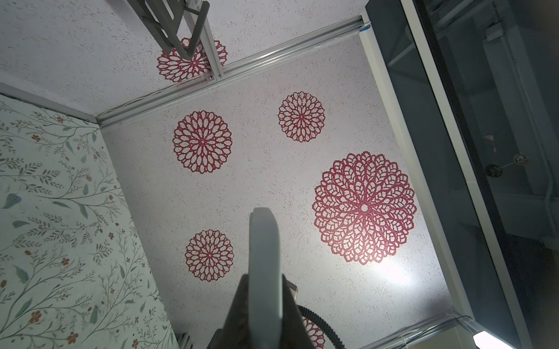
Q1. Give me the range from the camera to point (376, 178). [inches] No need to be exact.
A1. Looks like 28 in.

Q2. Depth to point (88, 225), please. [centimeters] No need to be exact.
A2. About 46 cm.

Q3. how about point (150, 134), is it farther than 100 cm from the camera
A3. No.

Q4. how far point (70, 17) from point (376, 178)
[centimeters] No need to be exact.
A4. roughly 89 cm

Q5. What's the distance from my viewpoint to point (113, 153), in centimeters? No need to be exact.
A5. The depth is 68 cm.

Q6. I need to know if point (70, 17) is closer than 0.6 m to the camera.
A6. Yes.

